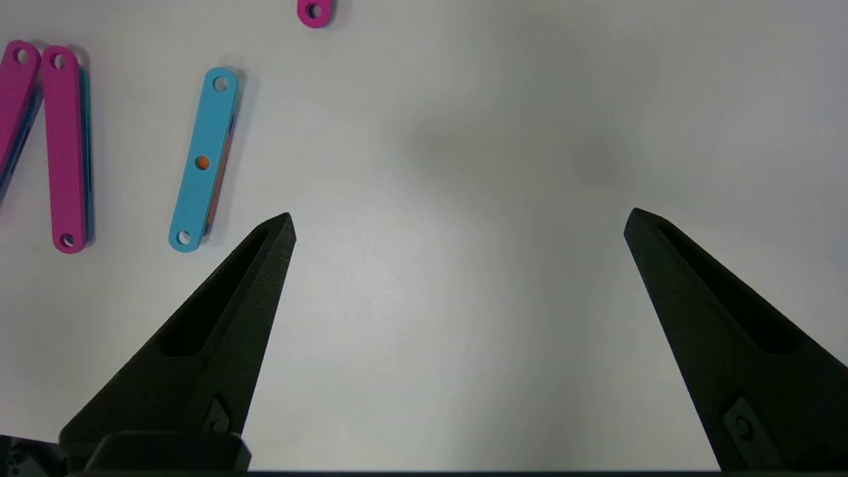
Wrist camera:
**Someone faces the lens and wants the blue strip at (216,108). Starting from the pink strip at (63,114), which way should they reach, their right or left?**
left

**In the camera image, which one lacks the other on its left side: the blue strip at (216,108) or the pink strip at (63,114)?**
the pink strip

